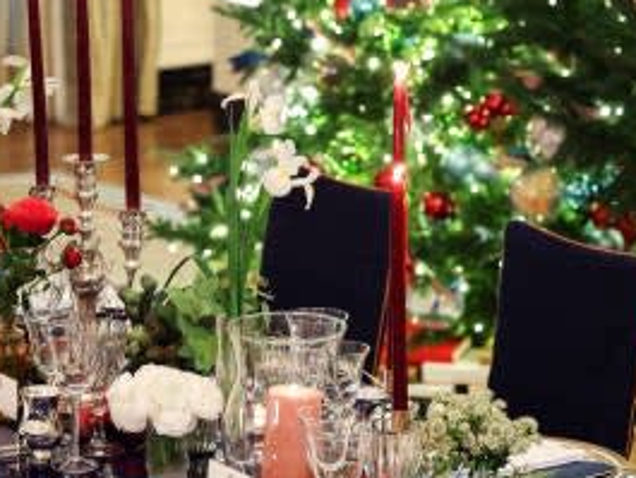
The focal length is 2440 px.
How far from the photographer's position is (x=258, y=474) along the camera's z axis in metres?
3.15

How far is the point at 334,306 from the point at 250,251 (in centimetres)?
82

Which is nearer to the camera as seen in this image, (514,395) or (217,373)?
(217,373)

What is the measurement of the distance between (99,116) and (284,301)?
16.5ft

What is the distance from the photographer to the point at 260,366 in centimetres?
308

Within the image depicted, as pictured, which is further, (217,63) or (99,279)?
(217,63)

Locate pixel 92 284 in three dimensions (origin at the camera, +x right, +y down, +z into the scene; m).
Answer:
(-0.34, 0.07, 3.64)

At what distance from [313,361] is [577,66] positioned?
2.35 m

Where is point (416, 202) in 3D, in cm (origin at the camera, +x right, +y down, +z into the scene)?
(23, -9, 582)

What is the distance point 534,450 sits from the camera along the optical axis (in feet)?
11.2

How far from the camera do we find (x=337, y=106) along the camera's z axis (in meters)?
5.85

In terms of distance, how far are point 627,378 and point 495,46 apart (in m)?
1.69

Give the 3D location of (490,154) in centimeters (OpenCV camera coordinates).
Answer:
(40, -20, 572)

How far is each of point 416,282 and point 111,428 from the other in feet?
7.52

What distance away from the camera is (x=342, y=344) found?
3.17 m

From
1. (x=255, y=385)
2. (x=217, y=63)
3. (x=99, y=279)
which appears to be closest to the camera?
(x=255, y=385)

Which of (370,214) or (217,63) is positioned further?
(217,63)

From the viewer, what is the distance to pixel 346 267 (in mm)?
4331

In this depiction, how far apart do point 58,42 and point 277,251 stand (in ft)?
16.7

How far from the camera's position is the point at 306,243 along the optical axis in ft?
14.5

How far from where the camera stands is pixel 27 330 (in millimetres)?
3421

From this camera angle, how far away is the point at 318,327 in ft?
10.4

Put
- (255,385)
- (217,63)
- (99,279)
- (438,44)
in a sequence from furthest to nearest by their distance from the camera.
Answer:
1. (217,63)
2. (438,44)
3. (99,279)
4. (255,385)
